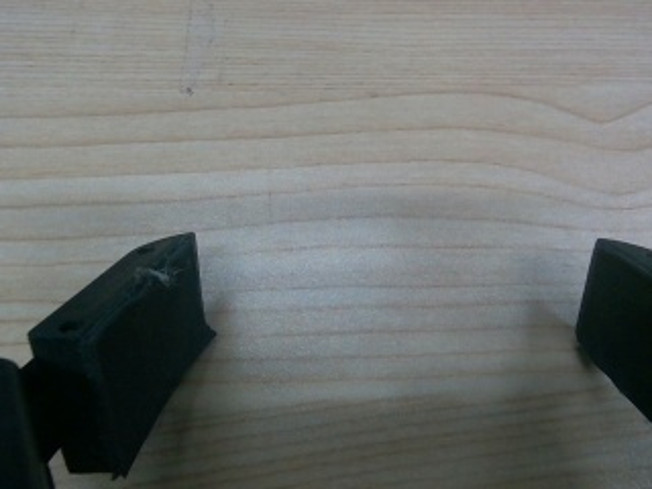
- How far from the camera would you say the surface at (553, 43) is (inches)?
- Maybe 5.5 in.
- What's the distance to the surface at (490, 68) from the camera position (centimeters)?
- About 13.5 cm.
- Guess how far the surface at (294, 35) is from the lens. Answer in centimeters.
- The depth is 14.4 cm.
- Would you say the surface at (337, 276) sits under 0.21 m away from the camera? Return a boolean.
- true
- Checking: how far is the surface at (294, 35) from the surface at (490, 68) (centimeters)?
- It's about 6.3 cm.
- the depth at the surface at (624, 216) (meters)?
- 0.110 m or so.
